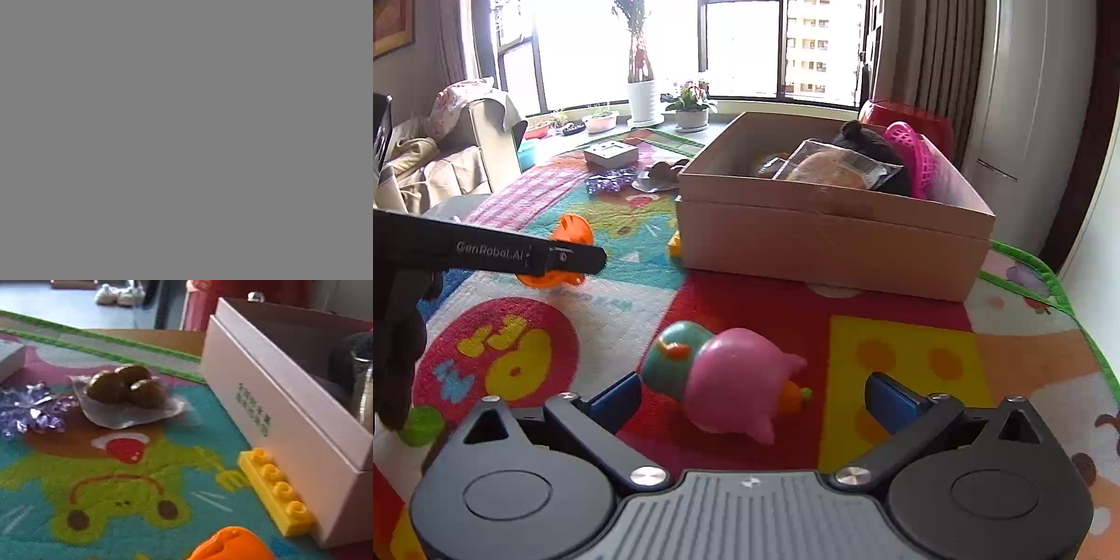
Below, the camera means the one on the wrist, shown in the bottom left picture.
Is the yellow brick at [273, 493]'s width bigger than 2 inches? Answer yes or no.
No.

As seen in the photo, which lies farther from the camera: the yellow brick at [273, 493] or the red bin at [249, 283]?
The red bin.

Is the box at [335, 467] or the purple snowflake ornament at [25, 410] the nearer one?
The box.

